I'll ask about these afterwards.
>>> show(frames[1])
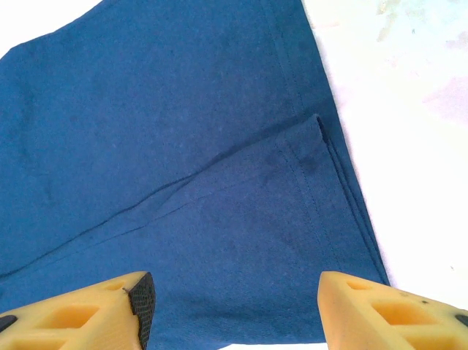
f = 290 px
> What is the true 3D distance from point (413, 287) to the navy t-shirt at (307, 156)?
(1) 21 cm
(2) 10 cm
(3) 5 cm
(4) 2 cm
(2)
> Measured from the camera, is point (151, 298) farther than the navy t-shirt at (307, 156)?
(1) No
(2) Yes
(1)
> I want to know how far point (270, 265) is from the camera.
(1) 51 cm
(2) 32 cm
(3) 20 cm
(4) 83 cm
(3)
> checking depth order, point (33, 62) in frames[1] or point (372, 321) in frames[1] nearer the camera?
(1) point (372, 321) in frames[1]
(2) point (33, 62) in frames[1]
(1)
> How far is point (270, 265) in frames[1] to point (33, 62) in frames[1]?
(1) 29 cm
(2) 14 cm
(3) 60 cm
(1)
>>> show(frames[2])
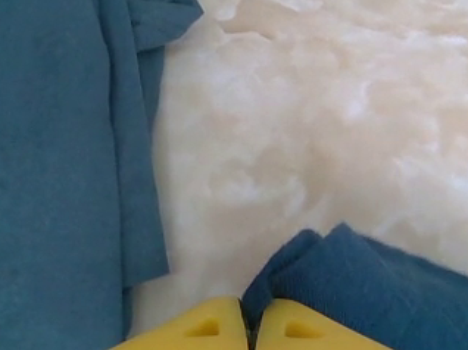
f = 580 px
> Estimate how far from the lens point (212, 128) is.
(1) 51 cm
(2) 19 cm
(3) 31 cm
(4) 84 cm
(3)
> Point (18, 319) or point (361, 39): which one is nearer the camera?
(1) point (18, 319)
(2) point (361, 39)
(1)
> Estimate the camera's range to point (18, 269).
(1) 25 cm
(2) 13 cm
(1)
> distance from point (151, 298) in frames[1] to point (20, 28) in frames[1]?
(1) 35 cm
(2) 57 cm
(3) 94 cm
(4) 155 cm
(1)
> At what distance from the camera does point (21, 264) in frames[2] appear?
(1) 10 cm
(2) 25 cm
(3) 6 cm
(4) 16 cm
(2)
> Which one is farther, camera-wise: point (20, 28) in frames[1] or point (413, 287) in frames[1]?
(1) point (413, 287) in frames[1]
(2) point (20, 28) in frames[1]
(2)
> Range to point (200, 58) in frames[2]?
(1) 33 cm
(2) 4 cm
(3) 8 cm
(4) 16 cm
(1)
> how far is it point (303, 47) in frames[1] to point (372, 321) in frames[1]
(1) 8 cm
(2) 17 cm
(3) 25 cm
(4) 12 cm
(2)
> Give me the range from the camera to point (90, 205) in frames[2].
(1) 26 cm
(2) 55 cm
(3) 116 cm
(1)
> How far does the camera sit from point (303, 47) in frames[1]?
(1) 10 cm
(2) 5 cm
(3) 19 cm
(3)
